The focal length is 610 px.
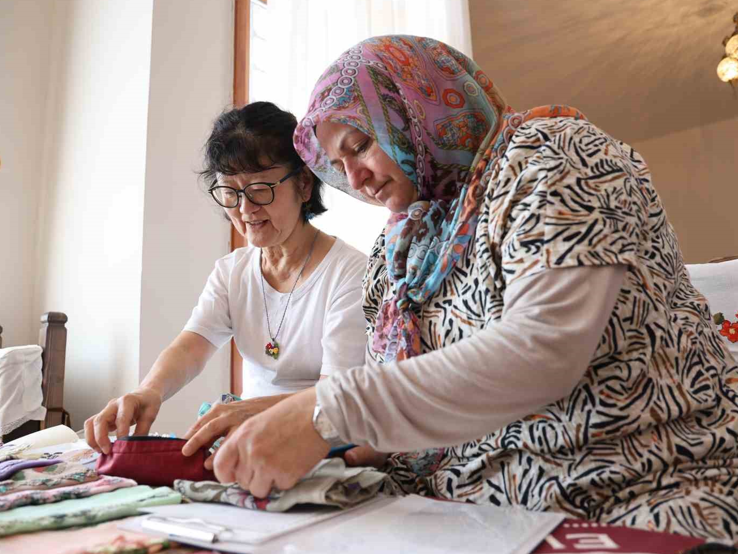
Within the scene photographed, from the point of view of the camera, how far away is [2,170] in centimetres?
293

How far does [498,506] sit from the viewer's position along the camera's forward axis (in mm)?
665

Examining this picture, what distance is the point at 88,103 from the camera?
8.93 feet

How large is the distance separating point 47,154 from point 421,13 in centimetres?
198

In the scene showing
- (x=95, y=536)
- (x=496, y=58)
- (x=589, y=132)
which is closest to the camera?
(x=95, y=536)

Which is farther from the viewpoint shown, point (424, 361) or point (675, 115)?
point (675, 115)

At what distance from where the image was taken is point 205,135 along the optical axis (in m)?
2.43

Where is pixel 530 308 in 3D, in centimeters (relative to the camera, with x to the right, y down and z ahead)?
(17, 3, 65)

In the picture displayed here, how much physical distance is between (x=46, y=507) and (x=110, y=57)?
239 centimetres

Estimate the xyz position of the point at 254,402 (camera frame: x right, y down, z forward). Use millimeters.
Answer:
(-190, 208, 1001)

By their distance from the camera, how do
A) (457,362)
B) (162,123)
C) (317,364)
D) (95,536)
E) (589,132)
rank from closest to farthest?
(95,536) < (457,362) < (589,132) < (317,364) < (162,123)

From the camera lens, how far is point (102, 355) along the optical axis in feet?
7.85

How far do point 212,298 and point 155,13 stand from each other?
1.36 metres

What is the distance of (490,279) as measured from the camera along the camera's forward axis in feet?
2.48

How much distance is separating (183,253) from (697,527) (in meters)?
2.02

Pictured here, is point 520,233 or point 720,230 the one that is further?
point 720,230

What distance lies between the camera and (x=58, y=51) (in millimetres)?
3092

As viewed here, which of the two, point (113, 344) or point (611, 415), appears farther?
point (113, 344)

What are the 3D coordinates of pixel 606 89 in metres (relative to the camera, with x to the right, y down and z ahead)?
(2.04, -1.61, 5.26)

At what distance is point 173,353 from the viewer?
4.75ft

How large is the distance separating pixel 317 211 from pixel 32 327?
2.11 m

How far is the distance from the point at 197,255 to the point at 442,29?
5.34 ft

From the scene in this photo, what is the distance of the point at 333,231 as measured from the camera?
240cm
